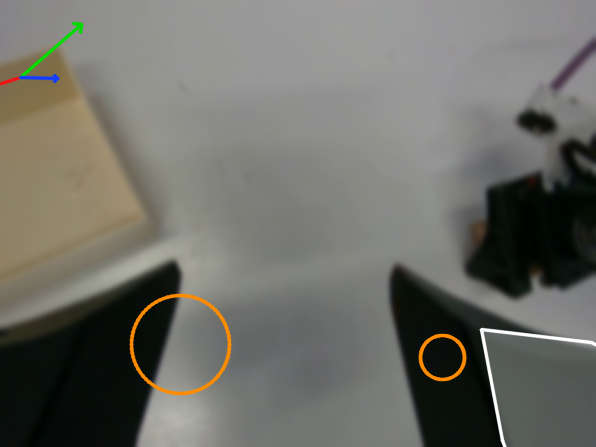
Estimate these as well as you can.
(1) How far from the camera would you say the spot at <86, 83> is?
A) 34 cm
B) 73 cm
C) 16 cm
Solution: A
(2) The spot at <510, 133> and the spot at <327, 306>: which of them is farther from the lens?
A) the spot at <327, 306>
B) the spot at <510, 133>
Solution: B
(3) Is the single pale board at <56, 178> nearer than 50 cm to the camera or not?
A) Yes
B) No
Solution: A
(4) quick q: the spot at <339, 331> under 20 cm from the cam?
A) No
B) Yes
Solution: A
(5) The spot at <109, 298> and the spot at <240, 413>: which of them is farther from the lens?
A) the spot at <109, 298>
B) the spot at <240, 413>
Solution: B
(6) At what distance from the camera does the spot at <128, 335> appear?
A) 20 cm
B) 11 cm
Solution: B
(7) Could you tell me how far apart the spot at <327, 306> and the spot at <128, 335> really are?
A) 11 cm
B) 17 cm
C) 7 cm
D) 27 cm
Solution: D
